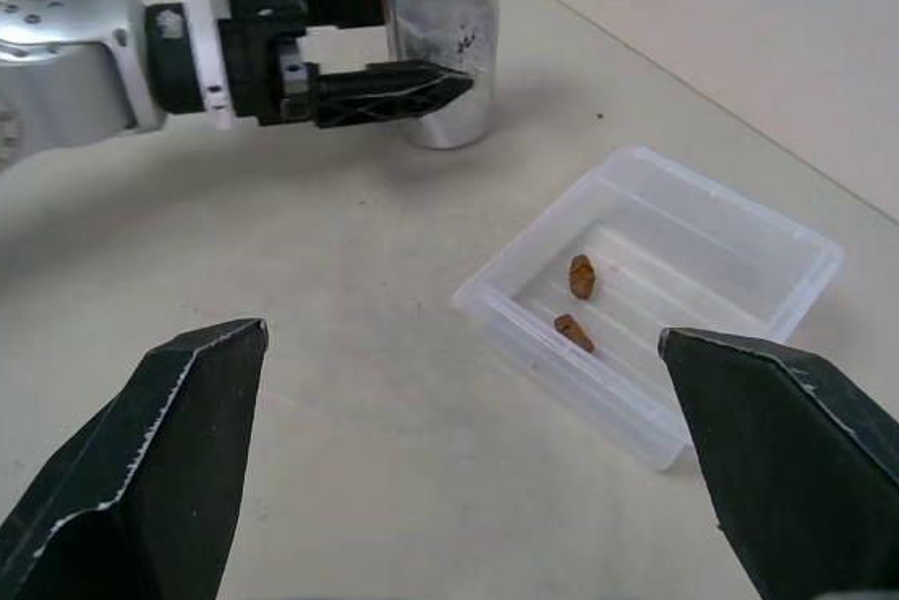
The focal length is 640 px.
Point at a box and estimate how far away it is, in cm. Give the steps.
Pixel: (684, 250)
Opposite edges: (558, 395), (723, 189)
Size in the image = √((723 − 558)² + (395 − 189)²) = 264 px
Real size ≈ 11.6 cm
Distance from the camera = focal length × real size ÷ size in the image = 640 × 11.6 ÷ 264 = 28.1 cm
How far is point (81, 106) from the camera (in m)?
0.28
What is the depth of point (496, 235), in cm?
31.3
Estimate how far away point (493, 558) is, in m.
0.23
